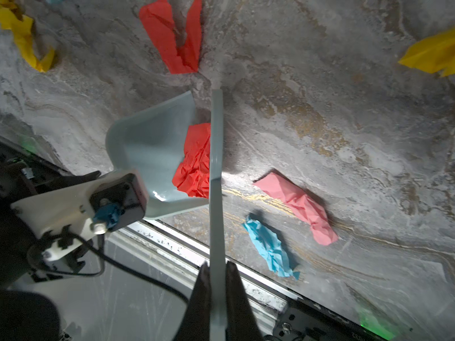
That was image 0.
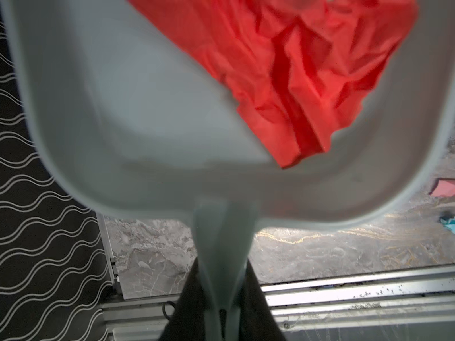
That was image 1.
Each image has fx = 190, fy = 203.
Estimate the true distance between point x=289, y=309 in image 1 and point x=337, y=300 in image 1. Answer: 9 cm
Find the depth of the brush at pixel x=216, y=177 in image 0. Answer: 12 cm
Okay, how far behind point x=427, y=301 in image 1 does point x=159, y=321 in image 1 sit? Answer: 10 cm
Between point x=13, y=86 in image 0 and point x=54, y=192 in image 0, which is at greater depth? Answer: point x=13, y=86 in image 0
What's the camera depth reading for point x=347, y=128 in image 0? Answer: 19 cm
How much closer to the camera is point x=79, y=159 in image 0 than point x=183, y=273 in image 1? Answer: 13 cm
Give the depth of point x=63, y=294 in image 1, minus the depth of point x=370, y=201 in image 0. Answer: 21 cm
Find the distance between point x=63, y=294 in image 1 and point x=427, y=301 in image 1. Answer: 70 cm
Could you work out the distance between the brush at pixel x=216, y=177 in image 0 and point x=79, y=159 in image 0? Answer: 31 cm
